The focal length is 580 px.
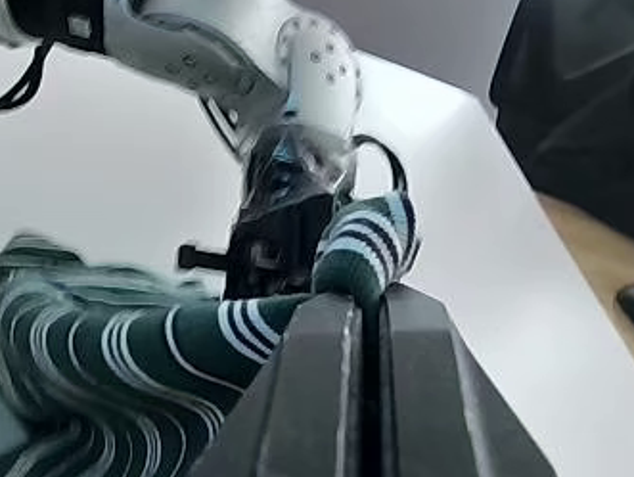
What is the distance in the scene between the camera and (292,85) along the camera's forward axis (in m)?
0.29

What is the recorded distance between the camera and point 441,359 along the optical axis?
0.07m

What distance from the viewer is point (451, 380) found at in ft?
0.22

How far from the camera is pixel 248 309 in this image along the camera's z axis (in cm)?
12.8

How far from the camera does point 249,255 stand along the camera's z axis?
26.7cm

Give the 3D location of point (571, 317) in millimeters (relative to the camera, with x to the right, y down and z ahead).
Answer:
(290, 89, 639)

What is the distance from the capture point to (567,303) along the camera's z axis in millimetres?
662

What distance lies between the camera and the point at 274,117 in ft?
0.95

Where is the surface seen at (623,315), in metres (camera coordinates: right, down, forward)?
(0.389, 0.097, 0.709)

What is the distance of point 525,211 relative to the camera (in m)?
0.83

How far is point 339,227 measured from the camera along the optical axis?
4.08 inches

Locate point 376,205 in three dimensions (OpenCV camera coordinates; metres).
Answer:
(0.011, -0.006, 0.108)
